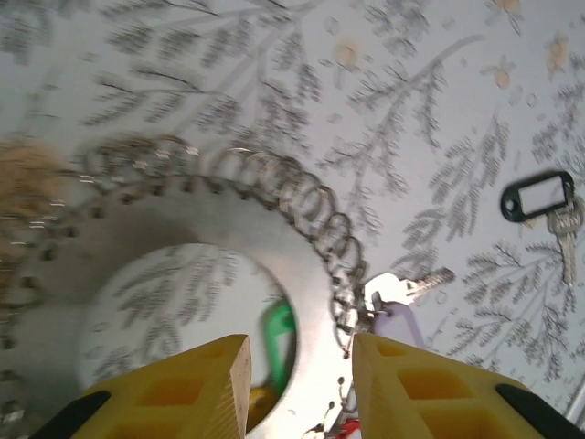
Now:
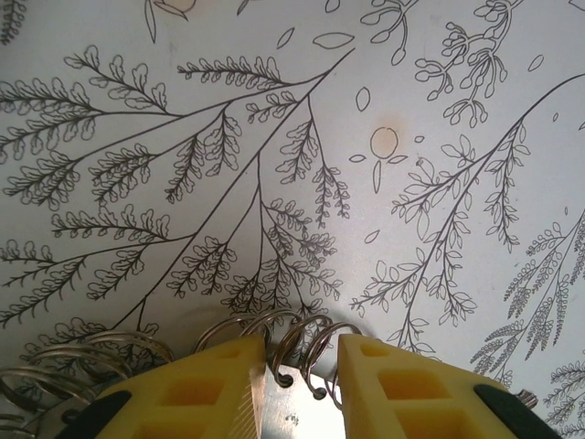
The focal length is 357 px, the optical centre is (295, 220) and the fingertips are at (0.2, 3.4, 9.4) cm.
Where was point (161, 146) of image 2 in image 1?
[202, 31]
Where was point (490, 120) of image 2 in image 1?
[417, 55]
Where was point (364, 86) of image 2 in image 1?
[333, 18]
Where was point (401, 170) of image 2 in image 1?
[355, 77]
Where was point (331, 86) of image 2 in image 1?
[313, 14]
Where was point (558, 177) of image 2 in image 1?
[467, 105]
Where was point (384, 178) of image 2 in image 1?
[344, 80]
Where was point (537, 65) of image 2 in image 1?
[450, 26]
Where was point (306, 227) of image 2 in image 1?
[290, 102]
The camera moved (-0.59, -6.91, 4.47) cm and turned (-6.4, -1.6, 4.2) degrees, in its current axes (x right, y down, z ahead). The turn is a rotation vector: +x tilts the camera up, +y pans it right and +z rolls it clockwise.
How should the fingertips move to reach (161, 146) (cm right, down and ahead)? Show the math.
Match in image 1: (202, 31)
Lens distortion: small
Corrected for the turn = (202, 31) rotated by (6.4, 1.6, -4.2) degrees = (191, -14)
Shift in y = -14 − 146 = -160 px
Pixels from centre = -14 − 220 = -234 px
Depth = (focal length × move down − pixels from centre × move ahead) ÷ shift = (357 × (-6.91) − (-234) × 4.47) ÷ (-160) = (-2466.87 − (-1045.98)) ÷ (-160) = -1420.89 ÷ (-160) = 8.9 cm
Right of the camera = (x − centre x) × depth ÷ focal length = (161 − 295) × 8.9 ÷ 357 = -3.3 cm
Down from the camera = (y − centre y) × depth ÷ focal length = (146 − 220) × 8.9 ÷ 357 = -1.8 cm
Offset = (right, down, depth) − fingertips = (-3.3, -1.8, 8.9) − (0.2, 3.4, 9.4) = (-3.5, -5.2, -0.5) cm
Between the fingers? no
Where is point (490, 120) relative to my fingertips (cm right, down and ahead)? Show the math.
Match in image 1: (417, 55)
Lens distortion: small
Corrected for the turn = (417, 55) rotated by (6.4, 1.6, -4.2) degrees = (421, -8)
Shift in y = -8 − 120 = -128 px
Pixels from centre = -8 − 220 = -228 px
Depth = (focal length × move down − pixels from centre × move ahead) ÷ shift = (357 × (-6.91) − (-228) × 4.47) ÷ (-128) = (-2466.87 − (-1019.16)) ÷ (-128) = -1447.71 ÷ (-128) = 11.3 cm
Right of the camera = (x − centre x) × depth ÷ focal length = (490 − 295) × 11.3 ÷ 357 = 6.2 cm
Down from the camera = (y − centre y) × depth ÷ focal length = (120 − 220) × 11.3 ÷ 357 = -3.2 cm
Offset = (right, down, depth) − fingertips = (6.2, -3.2, 11.3) − (0.2, 3.4, 9.4) = (6.0, -6.6, 1.9) cm
Between the fingers? no
